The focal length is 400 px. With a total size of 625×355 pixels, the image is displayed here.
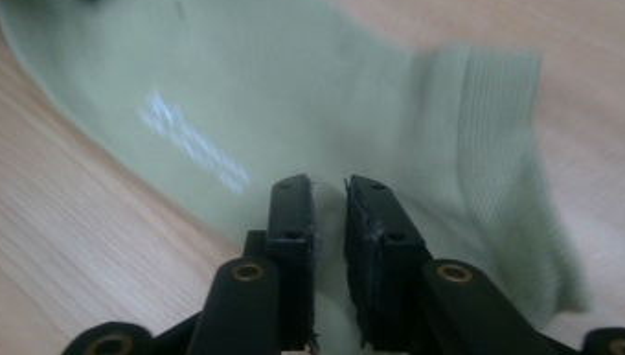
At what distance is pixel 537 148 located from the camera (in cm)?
11.3

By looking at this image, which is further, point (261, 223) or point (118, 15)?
point (118, 15)

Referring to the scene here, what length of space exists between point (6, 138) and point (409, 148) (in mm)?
132

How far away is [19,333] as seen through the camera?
11.3 cm

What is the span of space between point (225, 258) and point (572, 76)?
0.391 ft

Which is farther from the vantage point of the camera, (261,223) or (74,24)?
(74,24)

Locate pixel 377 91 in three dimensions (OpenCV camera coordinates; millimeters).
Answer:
(17, -23, 109)

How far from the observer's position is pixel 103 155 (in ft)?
0.394

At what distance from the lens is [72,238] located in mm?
121

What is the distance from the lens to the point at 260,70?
11.3 centimetres

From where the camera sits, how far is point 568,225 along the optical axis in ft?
0.385

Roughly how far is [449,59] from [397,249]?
0.059m

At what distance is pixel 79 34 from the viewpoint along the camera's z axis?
0.410 feet

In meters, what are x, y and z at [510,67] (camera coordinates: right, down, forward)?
(0.050, -0.028, 0.106)

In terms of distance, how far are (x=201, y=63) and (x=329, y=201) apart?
5.6 centimetres

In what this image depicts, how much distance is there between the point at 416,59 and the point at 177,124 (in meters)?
0.068

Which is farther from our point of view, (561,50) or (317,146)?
(561,50)

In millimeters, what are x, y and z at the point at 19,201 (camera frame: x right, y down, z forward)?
(-97, 8, 125)

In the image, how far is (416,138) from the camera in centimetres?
10.2

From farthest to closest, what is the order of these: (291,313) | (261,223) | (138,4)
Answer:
(138,4) → (261,223) → (291,313)

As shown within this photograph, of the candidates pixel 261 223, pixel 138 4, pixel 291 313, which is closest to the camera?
pixel 291 313

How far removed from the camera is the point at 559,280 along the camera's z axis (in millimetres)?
92

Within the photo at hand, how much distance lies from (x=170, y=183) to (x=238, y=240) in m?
0.026
